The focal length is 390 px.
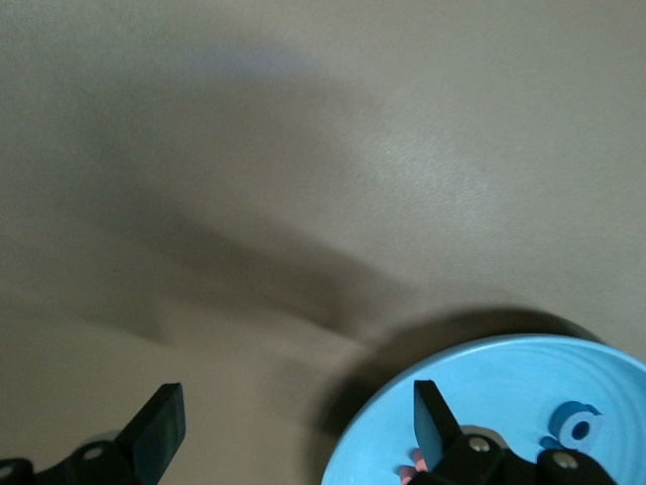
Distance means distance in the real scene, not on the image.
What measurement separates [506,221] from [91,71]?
0.195 meters

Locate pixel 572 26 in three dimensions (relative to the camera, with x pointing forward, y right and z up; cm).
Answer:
(16.5, 10.5, 9.2)

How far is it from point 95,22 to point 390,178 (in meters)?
0.137

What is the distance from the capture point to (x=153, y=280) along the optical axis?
185 mm

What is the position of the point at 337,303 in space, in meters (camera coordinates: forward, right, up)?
(0.192, 0.006, -0.029)

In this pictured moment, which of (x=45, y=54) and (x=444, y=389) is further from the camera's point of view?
(x=444, y=389)

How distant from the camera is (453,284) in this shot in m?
0.192

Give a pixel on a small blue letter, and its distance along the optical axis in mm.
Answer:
[577, 425], 210 mm

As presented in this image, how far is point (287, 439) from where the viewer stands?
211mm

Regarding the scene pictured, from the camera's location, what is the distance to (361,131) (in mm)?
172

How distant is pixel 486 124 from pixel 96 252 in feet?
0.614

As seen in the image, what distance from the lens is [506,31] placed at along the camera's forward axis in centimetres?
16.4

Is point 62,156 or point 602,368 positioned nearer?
point 62,156

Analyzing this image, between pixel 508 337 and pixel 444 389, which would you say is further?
pixel 444 389

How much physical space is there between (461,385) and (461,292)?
0.048 meters

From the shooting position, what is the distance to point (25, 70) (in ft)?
0.521

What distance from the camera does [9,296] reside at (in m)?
0.184

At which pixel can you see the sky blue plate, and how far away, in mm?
(505, 405), 204 mm

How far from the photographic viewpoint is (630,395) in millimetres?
201
